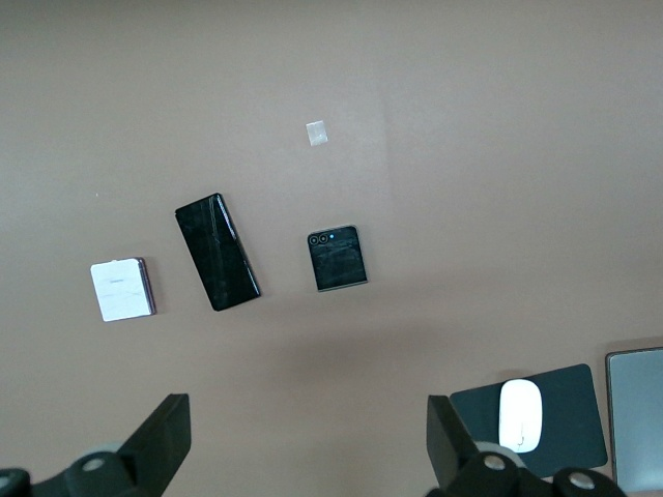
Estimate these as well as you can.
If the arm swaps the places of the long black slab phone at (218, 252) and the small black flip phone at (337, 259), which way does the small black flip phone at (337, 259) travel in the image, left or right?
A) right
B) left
B

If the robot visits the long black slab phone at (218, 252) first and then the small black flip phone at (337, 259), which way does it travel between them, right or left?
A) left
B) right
B

